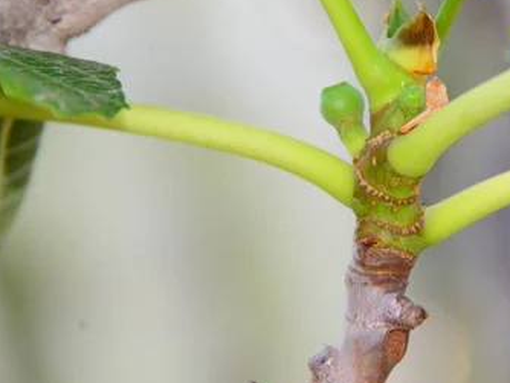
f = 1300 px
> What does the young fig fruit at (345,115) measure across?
0.007 metres
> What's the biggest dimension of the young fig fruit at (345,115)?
0.012 metres
